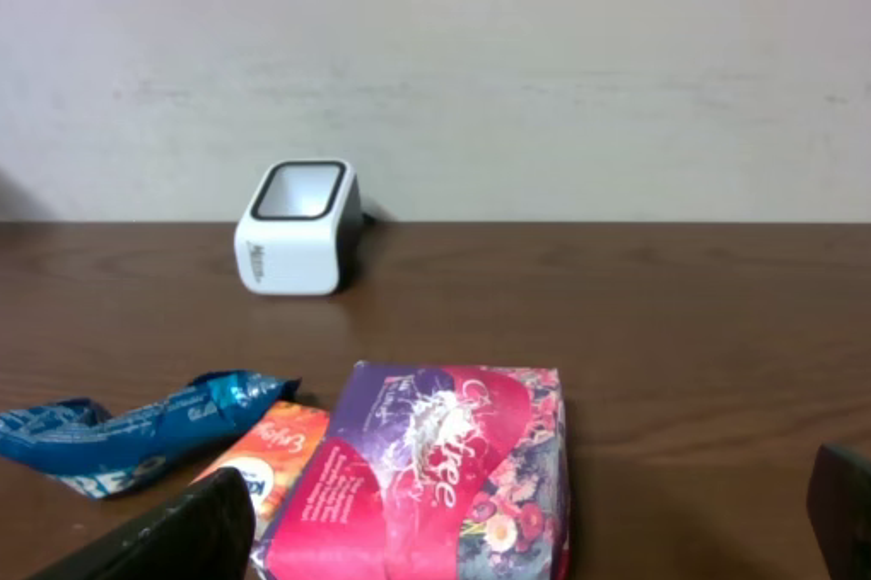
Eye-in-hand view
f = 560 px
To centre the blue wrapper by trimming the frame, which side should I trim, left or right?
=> right
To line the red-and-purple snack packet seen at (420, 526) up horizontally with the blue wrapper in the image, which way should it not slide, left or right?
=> right
